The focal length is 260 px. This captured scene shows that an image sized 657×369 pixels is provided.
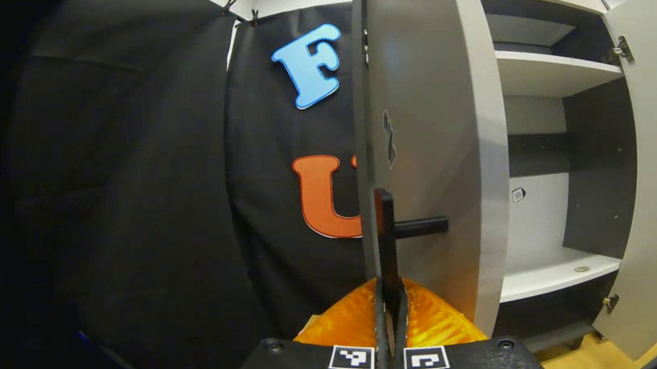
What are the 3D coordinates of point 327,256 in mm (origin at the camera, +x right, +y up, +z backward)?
(-12, -256, -776)

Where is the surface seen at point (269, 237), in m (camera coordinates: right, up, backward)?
(-0.199, -0.196, -0.814)

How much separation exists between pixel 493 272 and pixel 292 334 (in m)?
1.02

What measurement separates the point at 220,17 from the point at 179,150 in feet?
1.87

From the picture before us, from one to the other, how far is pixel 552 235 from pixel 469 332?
63.5 cm

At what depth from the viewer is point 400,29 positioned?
16.8 cm

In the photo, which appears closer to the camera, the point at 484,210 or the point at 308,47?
the point at 484,210

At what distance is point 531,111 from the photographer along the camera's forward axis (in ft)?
1.43

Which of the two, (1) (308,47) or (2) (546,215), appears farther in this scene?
(1) (308,47)

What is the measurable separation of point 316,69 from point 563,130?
28.89 inches

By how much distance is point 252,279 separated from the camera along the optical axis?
0.85 m

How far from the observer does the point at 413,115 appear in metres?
0.16

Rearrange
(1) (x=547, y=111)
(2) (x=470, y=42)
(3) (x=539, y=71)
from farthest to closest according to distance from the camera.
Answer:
(1) (x=547, y=111) > (3) (x=539, y=71) > (2) (x=470, y=42)

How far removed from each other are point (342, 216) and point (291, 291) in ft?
1.25

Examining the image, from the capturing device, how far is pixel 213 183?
0.78 metres

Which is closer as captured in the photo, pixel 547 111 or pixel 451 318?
pixel 451 318

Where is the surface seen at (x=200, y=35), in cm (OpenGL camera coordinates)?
(-49.1, 54.9, -66.3)

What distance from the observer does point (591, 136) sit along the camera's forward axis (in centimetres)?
31.5

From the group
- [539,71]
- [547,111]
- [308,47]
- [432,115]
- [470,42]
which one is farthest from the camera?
[308,47]

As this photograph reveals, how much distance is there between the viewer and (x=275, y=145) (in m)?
0.78

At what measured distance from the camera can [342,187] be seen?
73.3cm

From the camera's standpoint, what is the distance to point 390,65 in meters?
0.20

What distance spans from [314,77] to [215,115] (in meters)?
0.36
